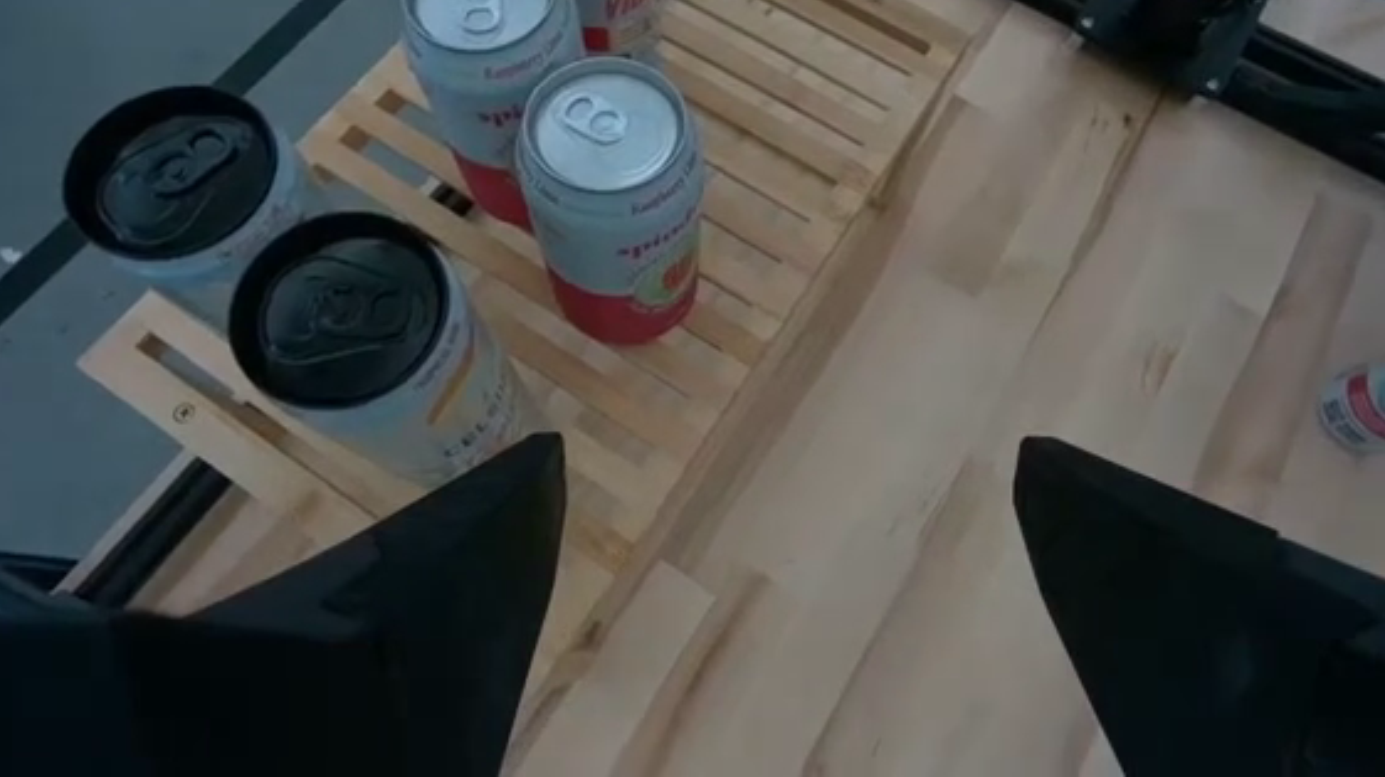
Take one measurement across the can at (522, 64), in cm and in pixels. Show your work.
Actual size ≈ 6.0 cm
Endpoints: (432, 107), (577, 40)
Apparent size = √((577 - 432)² + (107 - 40)²) = 160 px
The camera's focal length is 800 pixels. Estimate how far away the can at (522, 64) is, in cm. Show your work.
Depth = focal length × actual size / apparent size = 800 × 6.0 / 160 = 30.0 cm
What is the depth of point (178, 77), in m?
1.596
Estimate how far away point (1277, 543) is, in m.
0.073
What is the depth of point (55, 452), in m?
1.336
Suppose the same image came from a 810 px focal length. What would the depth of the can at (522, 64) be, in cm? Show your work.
Depth = focal length × actual size / apparent size = 810 × 6.0 / 160 = 30.4 cm
